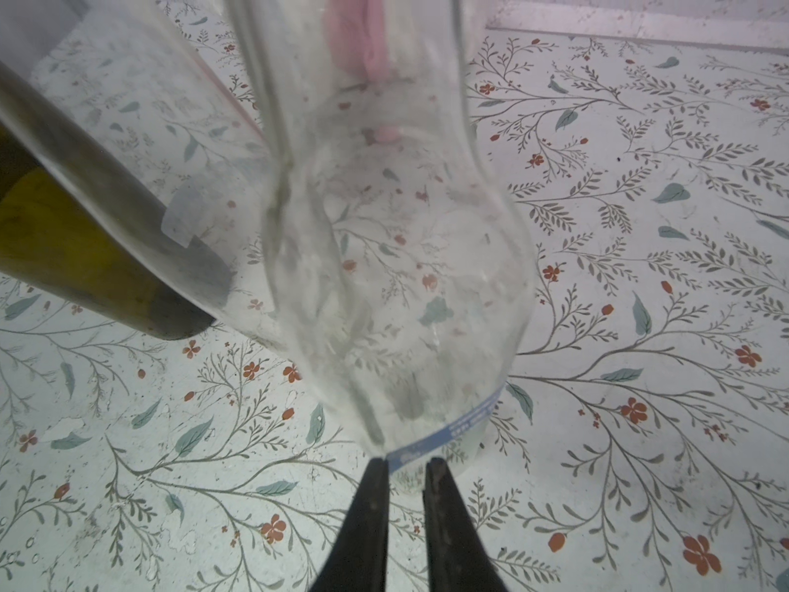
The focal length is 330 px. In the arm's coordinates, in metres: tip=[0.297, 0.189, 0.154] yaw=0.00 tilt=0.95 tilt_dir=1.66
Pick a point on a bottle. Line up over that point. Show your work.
Bottle: pixel (24, 235)
Going straight down, the gripper lands at: (435, 476)
Error right in the image: about -0.208 m
Error up in the image: about 0.104 m
Image right, in the arm's axes = (cos(yaw), sin(yaw)) = (cos(0.00), sin(0.00)) = (1.000, 0.000)
Image up, in the arm's axes = (-sin(yaw), cos(yaw)) = (0.000, 1.000)
Move = error right * image right + error up * image up = -0.208 * (1.000, 0.000) + 0.104 * (0.000, 1.000) = (-0.208, 0.104) m
New position = tip + move = (0.297, 0.189) + (-0.208, 0.104) = (0.089, 0.293) m
Distance to move = sqrt((-0.208)^2 + 0.104^2) = 0.233 m
Lined up before moving (within 0.02 m)? 0.233 >= 0.02, so no
